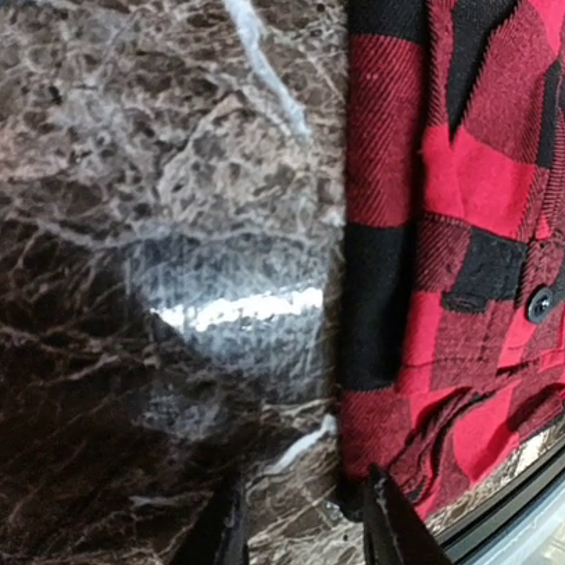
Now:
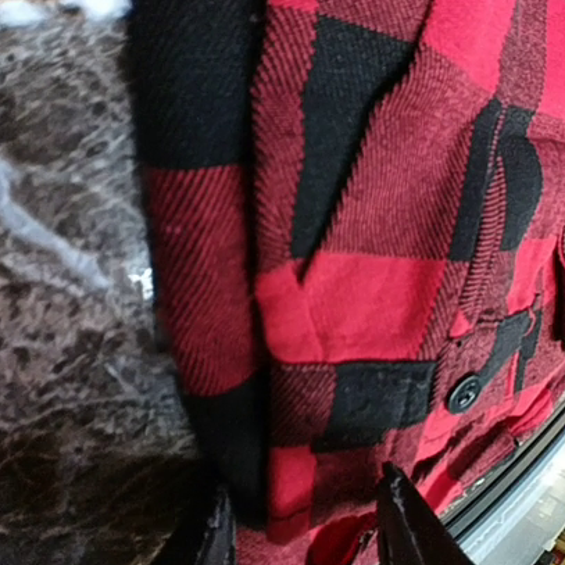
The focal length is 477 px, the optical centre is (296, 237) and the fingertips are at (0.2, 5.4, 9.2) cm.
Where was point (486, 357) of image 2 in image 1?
[556, 273]
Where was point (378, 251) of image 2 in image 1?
[493, 146]
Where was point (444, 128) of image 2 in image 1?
[528, 70]
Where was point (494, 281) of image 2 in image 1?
[564, 200]
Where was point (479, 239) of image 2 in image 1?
[554, 158]
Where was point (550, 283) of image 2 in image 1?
out of view
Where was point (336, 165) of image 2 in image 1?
[469, 67]
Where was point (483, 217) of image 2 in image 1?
[555, 143]
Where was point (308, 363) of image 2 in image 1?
[455, 217]
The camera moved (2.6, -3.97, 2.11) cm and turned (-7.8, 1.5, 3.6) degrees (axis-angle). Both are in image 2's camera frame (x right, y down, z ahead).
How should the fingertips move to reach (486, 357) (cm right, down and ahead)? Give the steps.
Same point in image 1: (556, 273)
Lens distortion: noticeable, but triangulation still works here
Without the rotation = (556, 273) rotated by (7.8, -1.5, -3.6) degrees = (540, 192)
Shift in y = 192 − 357 = -165 px
Pixels from centre = 192 − 237 = -45 px
Depth = (focal length × move down − pixels from centre × move ahead) / shift = (477 × (-3.97) − (-45) × 2.11) / (-165) = (-1893.69 − (-94.95)) / (-165) = -1798.74 / (-165) = 10.9 cm
Right of the camera ≈ 4.7 cm
Down from the camera ≈ 3.0 cm
From the fingertips = (right, down, depth) − fingertips = (4.7, 3.0, 10.9) − (0.2, 5.4, 9.2) = (4.5, -2.4, 1.7) cm
Would closing now pinch that exact spot? no
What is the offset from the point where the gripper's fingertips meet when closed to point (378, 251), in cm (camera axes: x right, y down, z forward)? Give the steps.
Same point in image 1: (493, 146)
Lens distortion: noticeable, but triangulation still works here
Without the rotation = (493, 146) rotated by (7.8, -1.5, -3.6) degrees = (477, 65)
Shift in y = 65 − 251 = -186 px
Pixels from centre = 65 − 237 = -172 px
Depth = (focal length × move down − pixels from centre × move ahead) / shift = (477 × (-3.97) − (-172) × 2.11) / (-186) = (-1893.69 − (-362.92)) / (-186) = -1530.77 / (-186) = 8.2 cm
Right of the camera = (x − centre x) × depth / focal length = (378 − 296) × 8.2 / 477 = 1.4 cm
Down from the camera = (y − centre y) × depth / focal length = (251 − 237) × 8.2 / 477 = 0.2 cm
From the fingertips = (right, down, depth) − fingertips = (1.4, 0.2, 8.2) − (0.2, 5.4, 9.2) = (1.2, -5.2, -1.0) cm
Would closing now pinch that exact spot? no
